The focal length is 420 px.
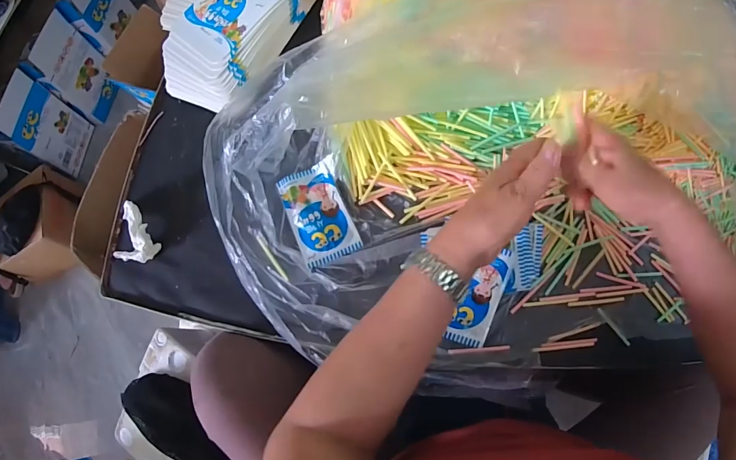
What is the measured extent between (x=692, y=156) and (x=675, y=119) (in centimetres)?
4.9

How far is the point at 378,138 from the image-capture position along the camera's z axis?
0.456 meters

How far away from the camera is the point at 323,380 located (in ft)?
0.995

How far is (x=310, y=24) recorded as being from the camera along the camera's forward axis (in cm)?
54.9

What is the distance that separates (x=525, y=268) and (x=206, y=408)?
1.177 feet

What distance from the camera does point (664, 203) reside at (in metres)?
0.267

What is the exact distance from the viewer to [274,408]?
365mm

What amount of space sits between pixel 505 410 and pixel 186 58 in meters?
0.727

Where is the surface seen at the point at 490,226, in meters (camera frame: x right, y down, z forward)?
(0.092, -0.002, 0.307)

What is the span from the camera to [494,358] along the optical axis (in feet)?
1.276

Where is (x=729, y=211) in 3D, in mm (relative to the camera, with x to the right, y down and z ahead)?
(427, -9, 359)

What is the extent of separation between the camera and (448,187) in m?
0.444

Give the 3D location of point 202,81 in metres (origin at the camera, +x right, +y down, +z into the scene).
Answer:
(-0.234, -0.196, 0.517)

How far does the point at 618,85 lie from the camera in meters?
0.385

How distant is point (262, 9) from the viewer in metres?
0.511
